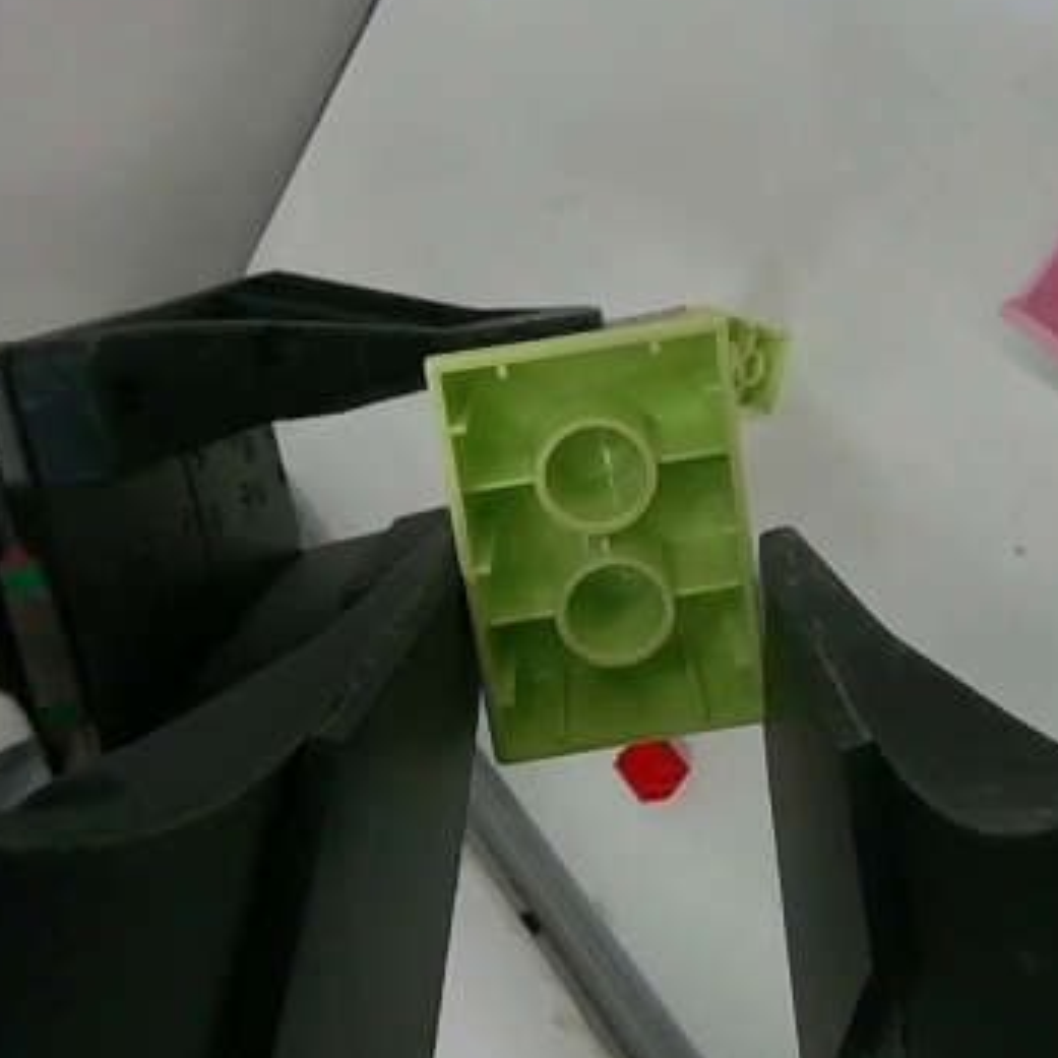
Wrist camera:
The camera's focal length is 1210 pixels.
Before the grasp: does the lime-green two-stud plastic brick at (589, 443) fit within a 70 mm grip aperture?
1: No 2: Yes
2

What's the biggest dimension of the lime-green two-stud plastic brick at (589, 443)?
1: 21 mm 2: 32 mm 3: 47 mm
3

